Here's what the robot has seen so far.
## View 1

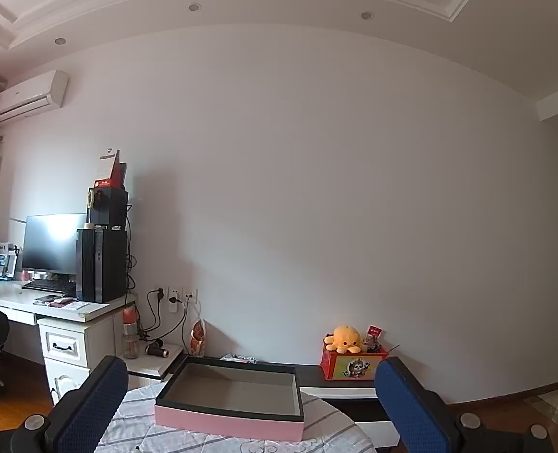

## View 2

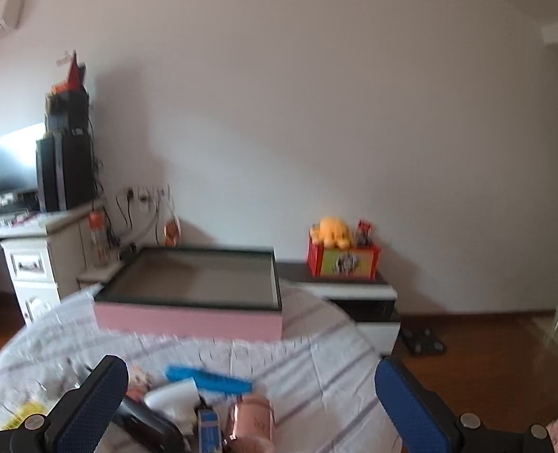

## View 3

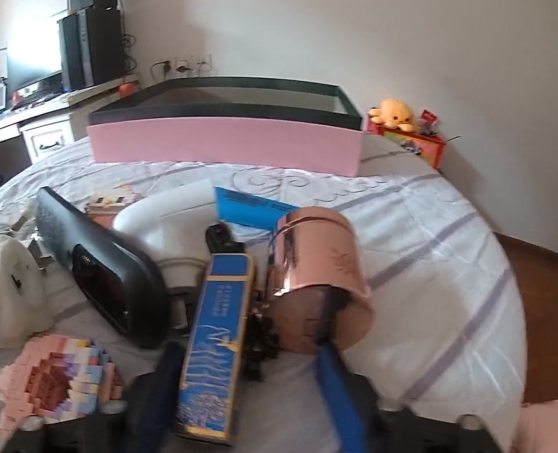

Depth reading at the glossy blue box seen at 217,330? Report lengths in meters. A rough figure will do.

0.1 m.

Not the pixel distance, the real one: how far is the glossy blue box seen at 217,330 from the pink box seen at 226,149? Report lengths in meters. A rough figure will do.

0.2 m or so.

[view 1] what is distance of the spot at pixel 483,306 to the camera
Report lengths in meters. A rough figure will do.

1.6 m or so.

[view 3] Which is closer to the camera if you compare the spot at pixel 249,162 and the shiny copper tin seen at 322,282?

Looks like the shiny copper tin seen at 322,282.

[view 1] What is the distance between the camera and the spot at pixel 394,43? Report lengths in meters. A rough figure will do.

About 1.8 m.

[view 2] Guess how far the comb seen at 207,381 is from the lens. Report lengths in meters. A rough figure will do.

Its depth is about 0.3 m.

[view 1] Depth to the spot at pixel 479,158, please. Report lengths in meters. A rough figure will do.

Looks like 1.7 m.

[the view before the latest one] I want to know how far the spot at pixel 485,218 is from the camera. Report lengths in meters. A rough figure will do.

It's roughly 1.6 m from the lens.

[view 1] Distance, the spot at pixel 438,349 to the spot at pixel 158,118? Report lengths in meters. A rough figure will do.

Approximately 2.3 m.

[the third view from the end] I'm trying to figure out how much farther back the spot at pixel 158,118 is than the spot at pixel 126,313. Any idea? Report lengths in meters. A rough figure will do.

About 0.4 m further away.

